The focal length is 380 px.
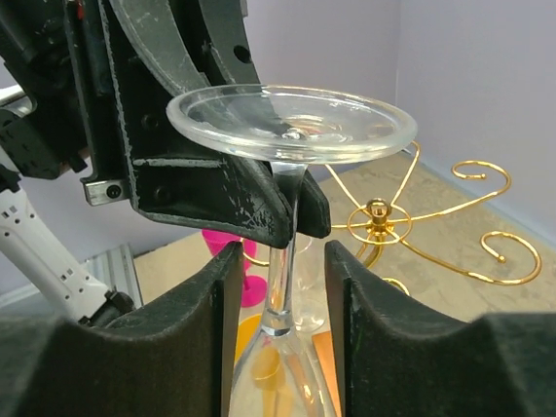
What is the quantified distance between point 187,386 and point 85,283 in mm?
530

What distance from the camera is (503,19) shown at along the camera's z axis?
2.103 ft

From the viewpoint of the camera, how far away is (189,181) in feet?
0.493

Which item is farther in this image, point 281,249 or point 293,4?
point 293,4

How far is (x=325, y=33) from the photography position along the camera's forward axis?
2.659 ft

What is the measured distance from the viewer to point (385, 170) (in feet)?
3.139

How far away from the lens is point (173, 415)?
67mm

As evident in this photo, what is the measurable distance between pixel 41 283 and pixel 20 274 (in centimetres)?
38.9

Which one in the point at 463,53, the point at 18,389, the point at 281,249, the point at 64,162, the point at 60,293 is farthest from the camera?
the point at 463,53

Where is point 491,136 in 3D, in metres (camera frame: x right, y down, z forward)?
(0.431, -0.144, 0.755)

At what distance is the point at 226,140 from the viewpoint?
10.3 cm

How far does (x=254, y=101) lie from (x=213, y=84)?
2.5 cm

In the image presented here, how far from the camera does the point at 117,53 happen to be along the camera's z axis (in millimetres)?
143

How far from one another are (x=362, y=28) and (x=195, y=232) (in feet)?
1.966

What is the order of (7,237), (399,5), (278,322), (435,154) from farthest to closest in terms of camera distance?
(435,154) → (399,5) → (7,237) → (278,322)

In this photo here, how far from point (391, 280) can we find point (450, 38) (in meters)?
0.500

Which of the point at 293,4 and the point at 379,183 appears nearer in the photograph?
the point at 293,4

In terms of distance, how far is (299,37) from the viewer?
0.792 meters

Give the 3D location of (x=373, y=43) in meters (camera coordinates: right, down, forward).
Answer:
(0.220, -0.381, 0.871)

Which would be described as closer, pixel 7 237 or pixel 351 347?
pixel 351 347

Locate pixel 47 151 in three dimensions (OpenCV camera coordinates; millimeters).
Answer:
(-150, -37, 249)

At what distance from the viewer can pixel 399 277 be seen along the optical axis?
68.7cm

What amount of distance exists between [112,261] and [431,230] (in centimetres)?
68.0
